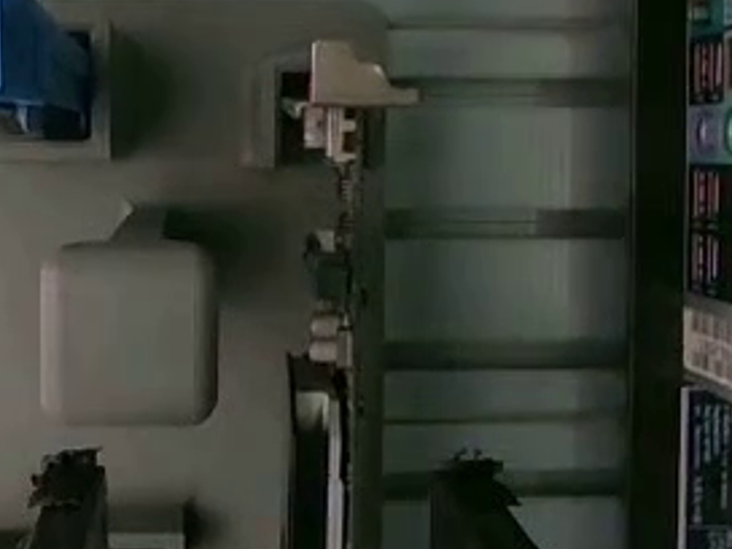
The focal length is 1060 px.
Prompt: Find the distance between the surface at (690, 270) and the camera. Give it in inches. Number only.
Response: 12.5

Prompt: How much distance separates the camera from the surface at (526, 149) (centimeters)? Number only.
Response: 32.5

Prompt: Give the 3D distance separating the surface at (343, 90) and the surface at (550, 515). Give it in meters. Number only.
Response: 0.192

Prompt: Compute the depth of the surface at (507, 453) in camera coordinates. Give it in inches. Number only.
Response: 13.2

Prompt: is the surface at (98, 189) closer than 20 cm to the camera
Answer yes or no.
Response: no

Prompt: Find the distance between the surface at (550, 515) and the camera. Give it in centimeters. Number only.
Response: 34.0

